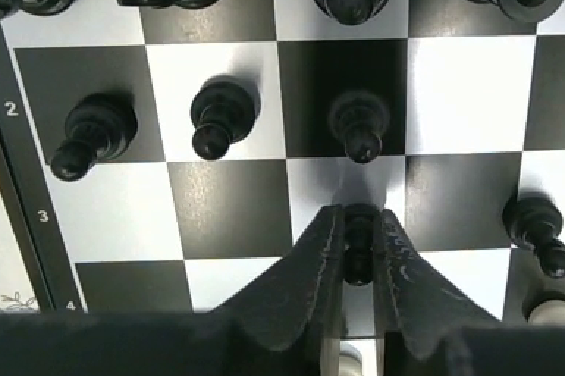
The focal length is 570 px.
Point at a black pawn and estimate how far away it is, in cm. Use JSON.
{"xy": [100, 128], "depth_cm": 13.7}
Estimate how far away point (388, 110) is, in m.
0.144
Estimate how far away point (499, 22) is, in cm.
13.9
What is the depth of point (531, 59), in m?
0.143
